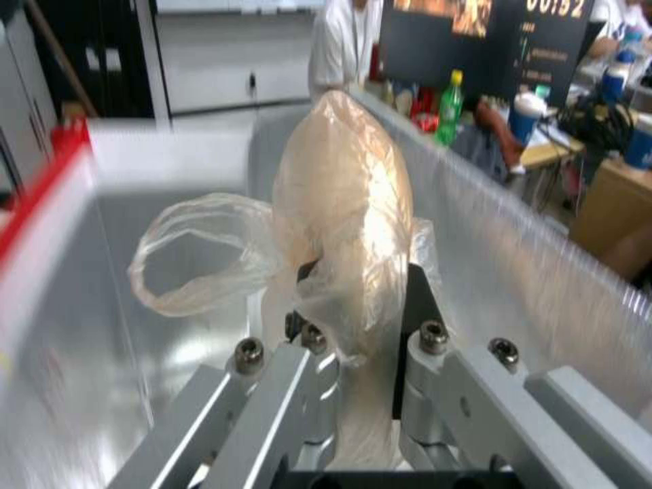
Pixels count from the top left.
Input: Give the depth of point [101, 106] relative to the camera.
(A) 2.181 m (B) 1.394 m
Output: (A) 2.181 m
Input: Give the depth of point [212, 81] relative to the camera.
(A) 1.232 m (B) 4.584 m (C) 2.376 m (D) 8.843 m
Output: (C) 2.376 m
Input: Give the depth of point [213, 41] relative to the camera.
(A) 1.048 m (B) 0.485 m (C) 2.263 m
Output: (C) 2.263 m
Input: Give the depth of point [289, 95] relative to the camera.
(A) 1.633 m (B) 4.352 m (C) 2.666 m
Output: (C) 2.666 m
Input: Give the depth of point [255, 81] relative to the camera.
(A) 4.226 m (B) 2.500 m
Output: (B) 2.500 m
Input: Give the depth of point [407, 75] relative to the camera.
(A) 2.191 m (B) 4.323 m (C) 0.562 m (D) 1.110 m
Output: (D) 1.110 m
